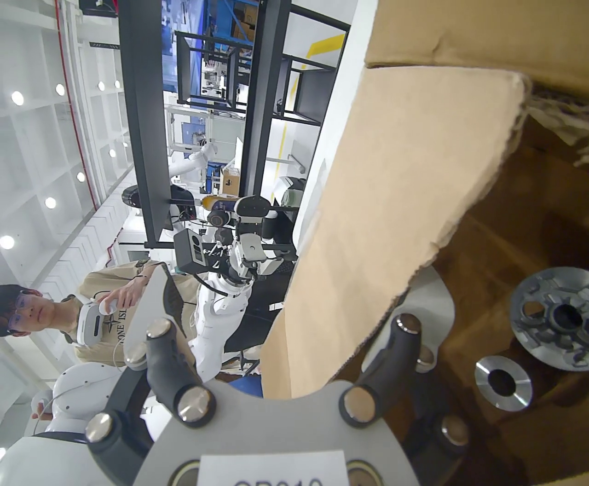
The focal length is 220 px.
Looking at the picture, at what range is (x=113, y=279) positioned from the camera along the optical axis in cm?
83.7

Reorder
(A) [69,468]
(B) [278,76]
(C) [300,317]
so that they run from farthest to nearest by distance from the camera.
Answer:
(B) [278,76] → (A) [69,468] → (C) [300,317]

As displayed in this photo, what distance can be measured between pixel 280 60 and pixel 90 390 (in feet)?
2.77

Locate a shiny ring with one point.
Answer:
(500, 382)

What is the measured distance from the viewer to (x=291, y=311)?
24.3 centimetres

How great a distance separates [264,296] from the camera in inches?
37.48

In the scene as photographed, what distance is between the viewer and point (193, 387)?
0.06m

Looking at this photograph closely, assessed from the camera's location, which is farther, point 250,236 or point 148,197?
point 148,197

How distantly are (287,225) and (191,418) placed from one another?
1392 mm

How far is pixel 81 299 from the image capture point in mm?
811

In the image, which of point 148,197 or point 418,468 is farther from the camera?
point 148,197

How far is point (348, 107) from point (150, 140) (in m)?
0.54

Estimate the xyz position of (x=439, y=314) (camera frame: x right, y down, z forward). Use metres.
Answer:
(0.051, 0.023, 0.073)

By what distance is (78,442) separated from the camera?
0.35m

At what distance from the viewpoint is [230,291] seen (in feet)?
1.50

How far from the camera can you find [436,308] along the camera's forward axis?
0.07m

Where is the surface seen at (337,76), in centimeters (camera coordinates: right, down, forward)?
(11.0, -36.6, 45.9)

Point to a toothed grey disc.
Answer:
(553, 318)

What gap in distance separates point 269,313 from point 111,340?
58.8cm
